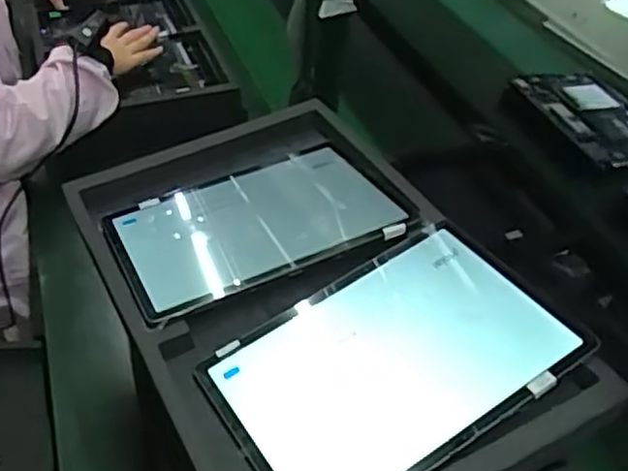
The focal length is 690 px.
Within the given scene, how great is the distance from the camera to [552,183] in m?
1.126

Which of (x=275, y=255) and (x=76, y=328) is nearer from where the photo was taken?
(x=275, y=255)

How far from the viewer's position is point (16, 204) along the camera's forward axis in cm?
108.7

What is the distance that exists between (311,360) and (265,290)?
72 mm

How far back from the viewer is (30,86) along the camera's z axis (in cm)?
91.9

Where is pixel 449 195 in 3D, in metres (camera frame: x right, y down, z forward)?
(0.211, -0.064, 1.107)

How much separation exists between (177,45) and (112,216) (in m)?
0.614

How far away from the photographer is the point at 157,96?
3.496 ft

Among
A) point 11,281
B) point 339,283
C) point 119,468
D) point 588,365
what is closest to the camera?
point 588,365

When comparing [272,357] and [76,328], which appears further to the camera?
[76,328]

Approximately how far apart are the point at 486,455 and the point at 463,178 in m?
0.710

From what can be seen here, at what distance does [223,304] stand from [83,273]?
1.016 feet

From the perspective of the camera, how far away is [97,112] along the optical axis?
985 millimetres

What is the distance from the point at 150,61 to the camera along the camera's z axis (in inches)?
44.78

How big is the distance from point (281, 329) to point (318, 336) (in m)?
0.030

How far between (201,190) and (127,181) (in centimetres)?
7.5

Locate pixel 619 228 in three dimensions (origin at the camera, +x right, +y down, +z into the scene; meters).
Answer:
(0.468, -0.012, 1.105)

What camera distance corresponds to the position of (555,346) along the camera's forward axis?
51.6 centimetres

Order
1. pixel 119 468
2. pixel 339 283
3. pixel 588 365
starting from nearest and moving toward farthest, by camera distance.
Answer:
pixel 588 365 < pixel 339 283 < pixel 119 468

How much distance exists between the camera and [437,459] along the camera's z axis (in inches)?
18.50

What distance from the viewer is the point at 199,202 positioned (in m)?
0.663

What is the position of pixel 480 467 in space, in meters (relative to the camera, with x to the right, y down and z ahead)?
(0.106, 0.150, 0.457)
